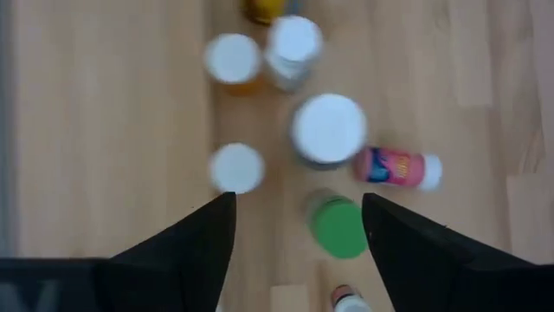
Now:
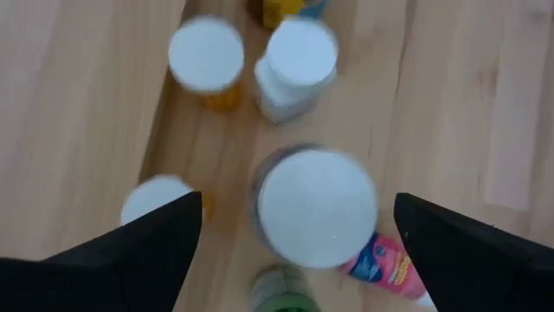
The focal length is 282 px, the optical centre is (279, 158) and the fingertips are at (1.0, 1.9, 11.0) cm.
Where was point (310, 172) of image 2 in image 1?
[322, 112]
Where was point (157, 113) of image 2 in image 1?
[211, 106]
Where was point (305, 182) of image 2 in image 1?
[320, 116]
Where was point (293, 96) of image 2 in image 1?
[297, 69]
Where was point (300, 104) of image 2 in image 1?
[303, 73]
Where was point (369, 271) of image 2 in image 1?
[381, 175]
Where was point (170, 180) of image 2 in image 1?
[236, 145]
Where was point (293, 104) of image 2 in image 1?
[298, 75]
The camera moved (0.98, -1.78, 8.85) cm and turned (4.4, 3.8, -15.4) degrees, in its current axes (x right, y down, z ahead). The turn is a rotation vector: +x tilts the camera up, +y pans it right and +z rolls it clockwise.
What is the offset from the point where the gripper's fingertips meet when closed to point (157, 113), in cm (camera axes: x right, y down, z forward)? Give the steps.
Match in image 1: (211, 106)
Lens distortion: small
Without the rotation = (211, 106) rotated by (-4.4, -3.8, 15.4) degrees = (206, 109)
Parallax in x = 206 - 157 = 49 px
Pixels from centre = 206 - 279 = -73 px
Depth = (focal length · move right - pixels from centre · move ahead) / parallax = (282 · 0.98 - (-73) · 8.85) / 49 = (276.36 - (-646.05)) / 49 = 922.41 / 49 = 18.8 cm
Right of the camera = (x - centre x) · depth / focal length = (157 - 279) · 18.8 / 282 = -8.1 cm
Down from the camera = (y - centre y) · depth / focal length = (113 - 158) · 18.8 / 282 = -3.0 cm
From the fingertips = (right, down, depth) - fingertips = (-8.1, -3.0, 18.8) - (1.0, 1.9, 11.0) = (-9.1, -4.9, 7.8) cm
Is that point where the fingertips would close? no
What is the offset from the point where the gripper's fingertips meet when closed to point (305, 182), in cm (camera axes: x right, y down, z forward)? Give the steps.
Match in image 1: (320, 116)
Lens distortion: small
Without the rotation = (320, 116) rotated by (-4.4, -3.8, 15.4) degrees = (308, 148)
Parallax in y = 148 - 182 = -34 px
Pixels from centre = 148 - 158 = -10 px
Depth = (focal length · move down - pixels from centre · move ahead) / parallax = (282 · (-1.78) - (-10) · 8.85) / (-34) = (-501.96 - (-88.5)) / (-34) = -413.46 / (-34) = 12.2 cm
Right of the camera = (x - centre x) · depth / focal length = (305 - 279) · 12.2 / 282 = 1.1 cm
Down from the camera = (y - centre y) · depth / focal length = (182 - 158) · 12.2 / 282 = 1.0 cm
From the fingertips = (right, down, depth) - fingertips = (1.1, 1.0, 12.2) - (1.0, 1.9, 11.0) = (0.1, -0.9, 1.2) cm
Is that point where the fingertips would close? maybe
